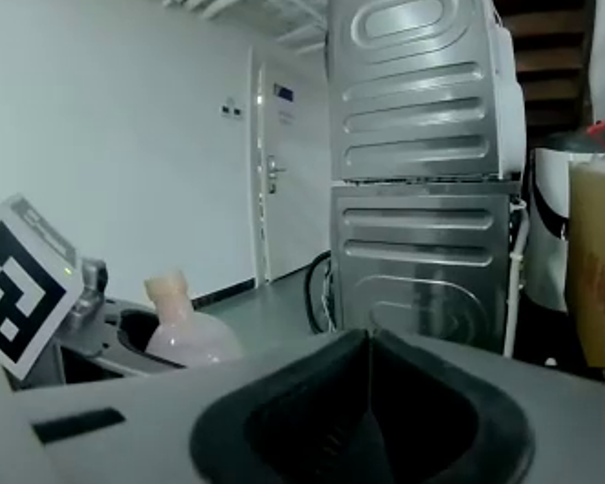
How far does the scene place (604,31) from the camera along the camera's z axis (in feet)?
2.429

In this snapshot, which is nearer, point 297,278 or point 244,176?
point 244,176

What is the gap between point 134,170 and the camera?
167.7 cm

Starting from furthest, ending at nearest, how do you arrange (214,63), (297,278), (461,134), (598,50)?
(297,278) → (214,63) → (598,50) → (461,134)

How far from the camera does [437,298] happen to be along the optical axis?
26.36 inches

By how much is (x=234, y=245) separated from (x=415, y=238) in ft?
6.049

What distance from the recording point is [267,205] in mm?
2481

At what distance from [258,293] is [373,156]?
1.918 m

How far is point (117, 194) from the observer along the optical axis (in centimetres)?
163.1

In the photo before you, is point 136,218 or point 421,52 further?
point 136,218

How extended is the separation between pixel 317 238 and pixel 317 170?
731 mm

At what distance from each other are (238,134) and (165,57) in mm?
803

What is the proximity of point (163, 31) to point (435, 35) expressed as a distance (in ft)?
6.376

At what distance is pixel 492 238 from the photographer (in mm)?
551

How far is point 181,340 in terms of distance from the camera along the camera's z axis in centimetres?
19.4

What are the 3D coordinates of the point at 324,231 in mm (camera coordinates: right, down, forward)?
(239, -119, 3090)

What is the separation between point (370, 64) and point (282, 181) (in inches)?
77.49

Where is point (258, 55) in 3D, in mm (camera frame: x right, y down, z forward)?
(-465, -1626, 2166)

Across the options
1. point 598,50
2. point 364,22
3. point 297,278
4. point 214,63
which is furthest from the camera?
point 297,278

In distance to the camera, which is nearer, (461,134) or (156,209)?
(461,134)

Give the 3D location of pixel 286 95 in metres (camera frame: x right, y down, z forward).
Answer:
(-0.205, -1.384, 2.454)

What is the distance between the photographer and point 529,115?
5.055ft

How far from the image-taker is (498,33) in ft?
1.607
